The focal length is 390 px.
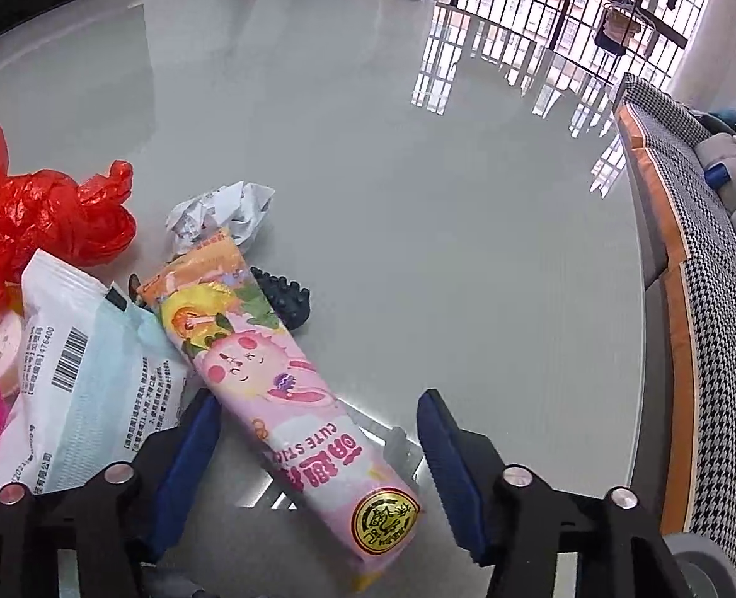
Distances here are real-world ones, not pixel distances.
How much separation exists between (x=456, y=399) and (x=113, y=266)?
15.7 centimetres

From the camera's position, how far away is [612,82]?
243.2 cm

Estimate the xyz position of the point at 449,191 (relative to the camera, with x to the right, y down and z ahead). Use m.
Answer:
(0.048, -0.062, 0.216)

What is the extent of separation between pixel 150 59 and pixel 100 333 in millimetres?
354

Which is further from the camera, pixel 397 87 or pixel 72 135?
pixel 397 87

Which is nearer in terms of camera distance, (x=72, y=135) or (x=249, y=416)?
(x=249, y=416)

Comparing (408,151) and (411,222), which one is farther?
(408,151)

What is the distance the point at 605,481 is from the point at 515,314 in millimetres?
89

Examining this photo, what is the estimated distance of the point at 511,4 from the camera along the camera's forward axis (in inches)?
98.88

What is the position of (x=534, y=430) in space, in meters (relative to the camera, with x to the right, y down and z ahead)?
(0.069, 0.052, 0.141)

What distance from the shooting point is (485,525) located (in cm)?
6.6

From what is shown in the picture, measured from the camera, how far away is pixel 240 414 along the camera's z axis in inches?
3.88

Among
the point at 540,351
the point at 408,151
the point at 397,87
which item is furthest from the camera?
the point at 397,87

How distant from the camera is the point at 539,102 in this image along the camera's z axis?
0.356 m

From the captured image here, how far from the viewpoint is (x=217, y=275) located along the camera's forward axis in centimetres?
11.9

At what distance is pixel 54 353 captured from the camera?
7.3cm

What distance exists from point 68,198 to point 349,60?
30.4 centimetres

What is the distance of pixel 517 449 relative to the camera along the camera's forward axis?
0.135m

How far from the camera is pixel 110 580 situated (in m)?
0.038

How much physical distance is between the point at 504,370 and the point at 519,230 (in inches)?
3.66

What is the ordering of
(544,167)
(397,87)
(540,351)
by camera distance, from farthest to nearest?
(397,87), (544,167), (540,351)

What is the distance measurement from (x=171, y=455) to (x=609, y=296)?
22.6 cm

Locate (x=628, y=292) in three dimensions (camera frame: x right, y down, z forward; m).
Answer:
(0.165, -0.005, 0.203)
